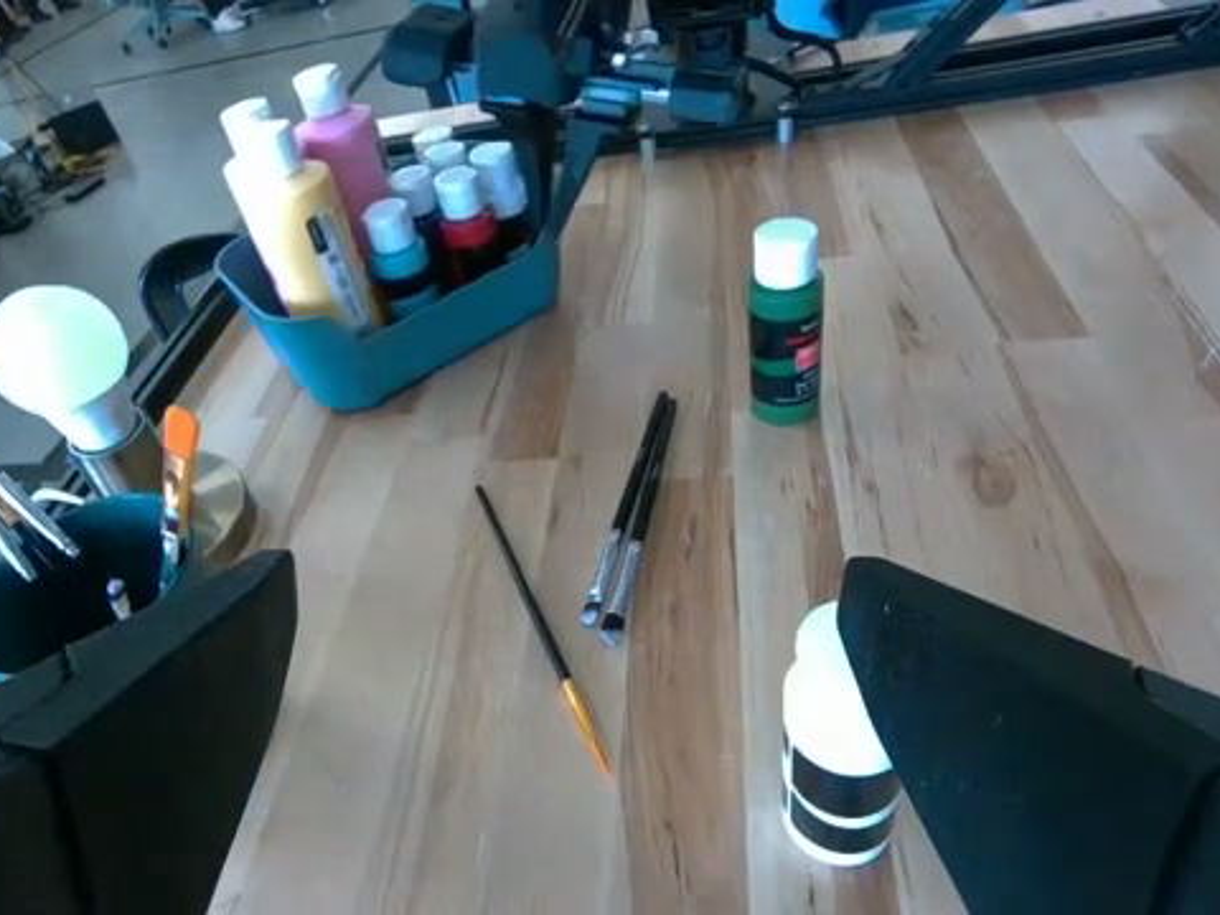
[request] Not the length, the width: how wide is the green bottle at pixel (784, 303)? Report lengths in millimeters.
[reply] About 30 millimeters
